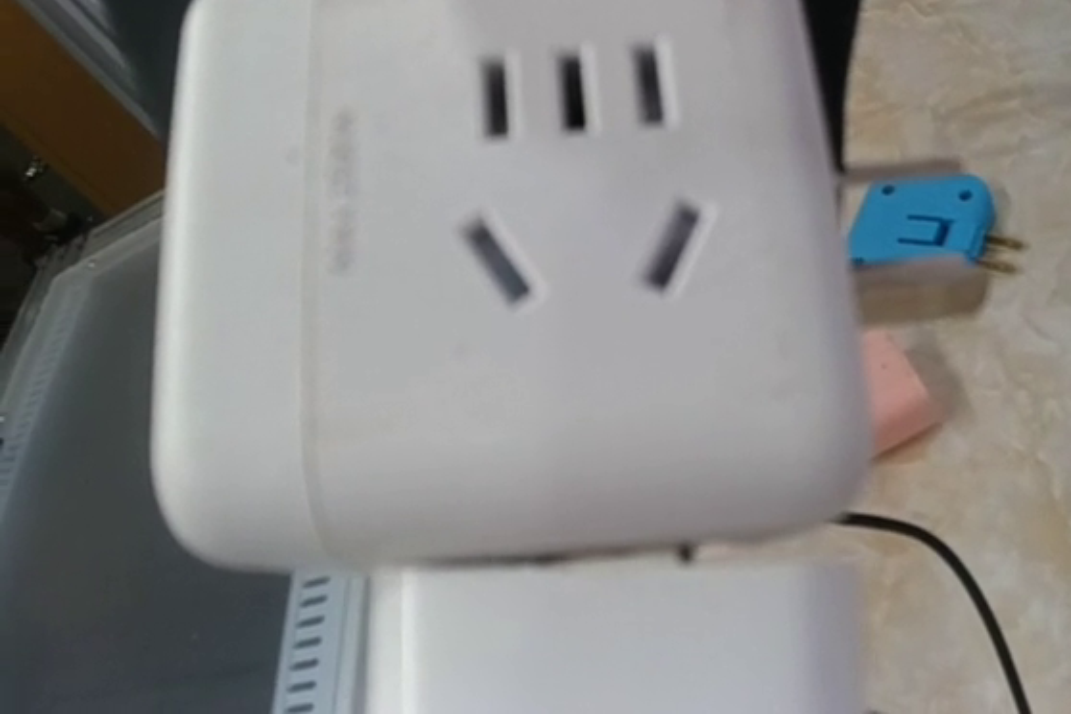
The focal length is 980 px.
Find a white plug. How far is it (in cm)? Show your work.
Pixel: (509, 292)
Opposite edges: (161, 276), (836, 215)
Span in the image = √((836 - 161)² + (276 - 215)²) = 678 px
Actual span ≈ 5.5 cm
Depth = focal length · actual span / span in the image = 980 · 5.5 / 678 = 7.9 cm
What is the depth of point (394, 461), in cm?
7.0
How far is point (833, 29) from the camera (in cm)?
11.2
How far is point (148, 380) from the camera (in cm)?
66.5
